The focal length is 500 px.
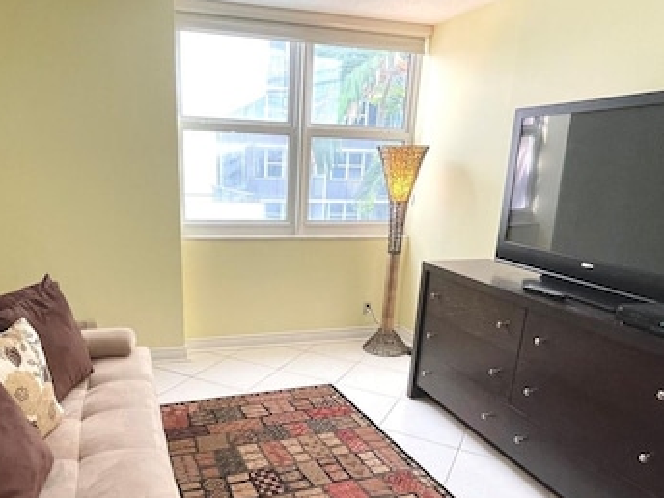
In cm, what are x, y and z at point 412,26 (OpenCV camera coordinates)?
(51, -147, 384)

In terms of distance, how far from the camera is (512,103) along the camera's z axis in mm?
3160

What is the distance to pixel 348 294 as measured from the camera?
3.95 m

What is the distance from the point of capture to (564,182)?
229 centimetres

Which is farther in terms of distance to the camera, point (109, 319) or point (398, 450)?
point (109, 319)

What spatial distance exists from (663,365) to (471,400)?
990 millimetres

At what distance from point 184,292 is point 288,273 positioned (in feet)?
2.55

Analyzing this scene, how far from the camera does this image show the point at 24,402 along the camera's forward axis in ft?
4.61

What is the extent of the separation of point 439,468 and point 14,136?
9.34 ft

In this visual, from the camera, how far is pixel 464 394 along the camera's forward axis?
2.54 meters

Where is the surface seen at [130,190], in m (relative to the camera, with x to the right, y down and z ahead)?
(-1.25, -0.34, 3.07)

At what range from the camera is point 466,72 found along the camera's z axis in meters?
3.54

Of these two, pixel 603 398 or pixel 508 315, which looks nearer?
pixel 603 398

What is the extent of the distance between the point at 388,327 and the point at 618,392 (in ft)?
6.95

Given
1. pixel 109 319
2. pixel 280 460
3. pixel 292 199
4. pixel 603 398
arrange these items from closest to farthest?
pixel 603 398 → pixel 280 460 → pixel 109 319 → pixel 292 199

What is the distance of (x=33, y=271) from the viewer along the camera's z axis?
2.90 meters

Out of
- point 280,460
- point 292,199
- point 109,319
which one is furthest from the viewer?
point 292,199

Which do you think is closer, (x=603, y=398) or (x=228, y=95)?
(x=603, y=398)

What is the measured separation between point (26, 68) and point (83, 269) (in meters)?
1.12

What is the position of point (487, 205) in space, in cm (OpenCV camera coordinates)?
(93, -22, 329)

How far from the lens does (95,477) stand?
4.24 ft

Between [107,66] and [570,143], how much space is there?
7.95 ft

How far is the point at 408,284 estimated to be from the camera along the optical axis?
4.06 meters
